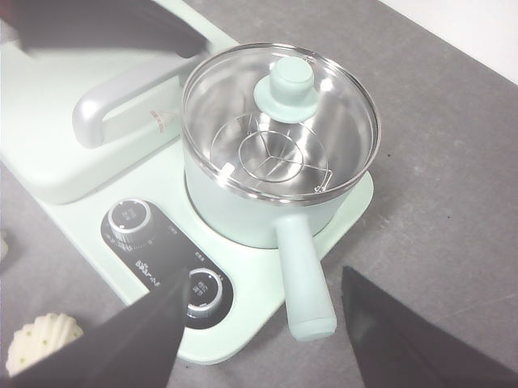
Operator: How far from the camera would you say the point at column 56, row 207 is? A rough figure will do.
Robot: 31 cm
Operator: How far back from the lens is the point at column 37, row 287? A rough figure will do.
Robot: 33 cm
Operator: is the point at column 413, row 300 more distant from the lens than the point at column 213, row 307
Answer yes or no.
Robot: yes
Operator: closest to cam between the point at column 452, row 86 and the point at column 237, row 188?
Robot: the point at column 237, row 188
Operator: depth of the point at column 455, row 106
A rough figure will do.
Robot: 54 cm
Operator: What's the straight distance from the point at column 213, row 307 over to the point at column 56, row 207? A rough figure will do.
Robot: 16 cm
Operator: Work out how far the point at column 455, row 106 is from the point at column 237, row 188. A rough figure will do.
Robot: 44 cm
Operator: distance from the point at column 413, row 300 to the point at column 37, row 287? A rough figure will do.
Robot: 36 cm
